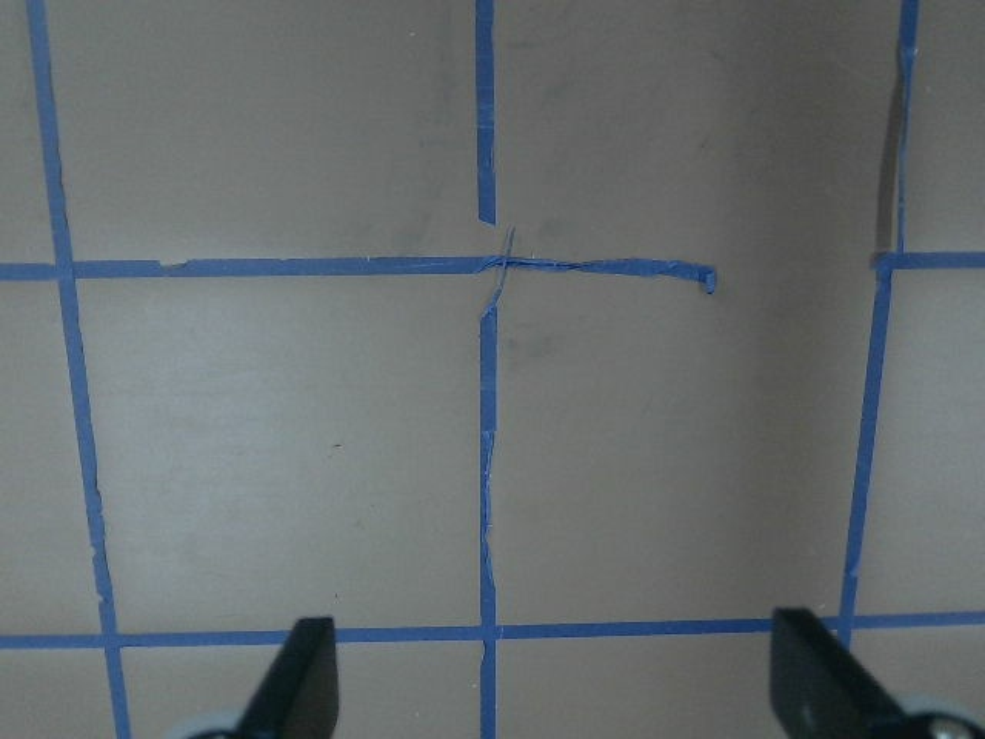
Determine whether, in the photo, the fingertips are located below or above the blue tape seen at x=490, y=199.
below
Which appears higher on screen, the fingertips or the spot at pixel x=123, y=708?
the fingertips
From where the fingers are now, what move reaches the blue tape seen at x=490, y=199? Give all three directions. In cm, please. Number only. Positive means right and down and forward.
(-1.8, -13.0, +26.4)
